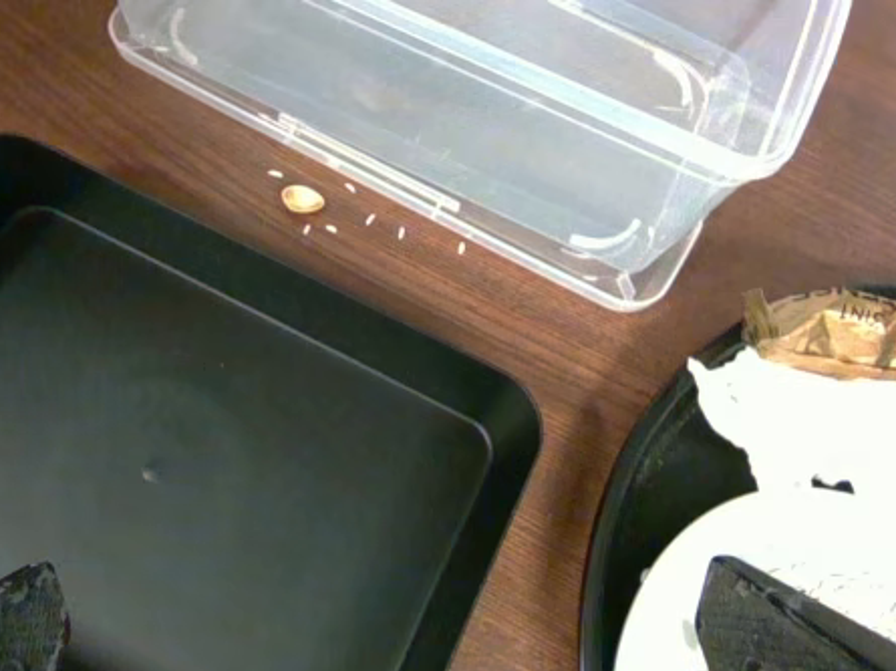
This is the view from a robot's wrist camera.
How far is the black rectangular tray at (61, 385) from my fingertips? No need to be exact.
233 millimeters
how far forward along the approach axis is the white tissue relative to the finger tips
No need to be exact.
161 millimeters
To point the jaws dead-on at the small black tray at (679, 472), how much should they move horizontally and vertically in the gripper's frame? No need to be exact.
right by 129 millimeters / down by 98 millimeters
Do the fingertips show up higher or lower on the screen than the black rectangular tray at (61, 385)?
lower
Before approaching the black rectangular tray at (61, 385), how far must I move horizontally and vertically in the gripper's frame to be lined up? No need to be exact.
left by 140 millimeters / down by 59 millimeters
